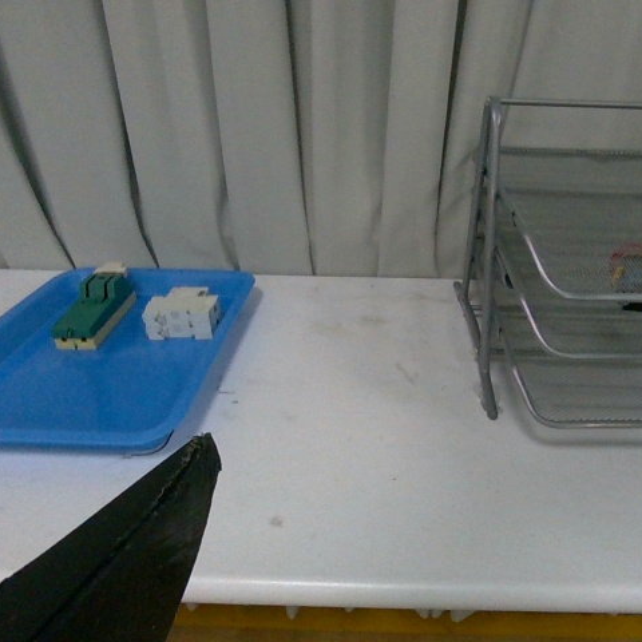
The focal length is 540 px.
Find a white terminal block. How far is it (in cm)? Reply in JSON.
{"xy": [181, 314], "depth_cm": 59.3}
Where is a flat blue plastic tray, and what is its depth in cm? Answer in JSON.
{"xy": [30, 395], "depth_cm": 51.9}
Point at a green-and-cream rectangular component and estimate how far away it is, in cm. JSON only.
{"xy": [94, 309], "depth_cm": 61.0}
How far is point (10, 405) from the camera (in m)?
0.505
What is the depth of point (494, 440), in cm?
47.2
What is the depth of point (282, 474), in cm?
43.5
